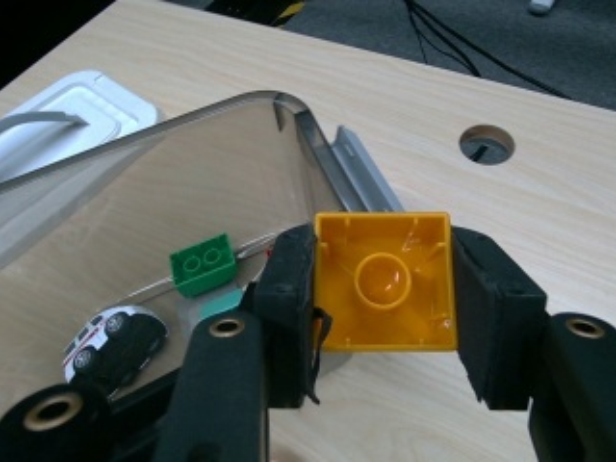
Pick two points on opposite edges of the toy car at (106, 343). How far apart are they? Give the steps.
Actual size ≈ 4.8 cm
Edge pixels: (85, 325), (138, 370)
Size in pixels = √((138 − 85)² + (370 − 325)²) = 70 px
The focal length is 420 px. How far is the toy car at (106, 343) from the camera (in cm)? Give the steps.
Distance = focal length × actual size ÷ size in pixels = 420 × 4.8 ÷ 70 = 28.8 cm
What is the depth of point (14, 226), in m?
0.26
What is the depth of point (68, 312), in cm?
33.5
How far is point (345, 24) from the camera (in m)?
1.52
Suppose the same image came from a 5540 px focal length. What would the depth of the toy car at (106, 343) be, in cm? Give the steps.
Distance = focal length × actual size ÷ size in pixels = 5540 × 4.8 ÷ 70 = 379.9 cm
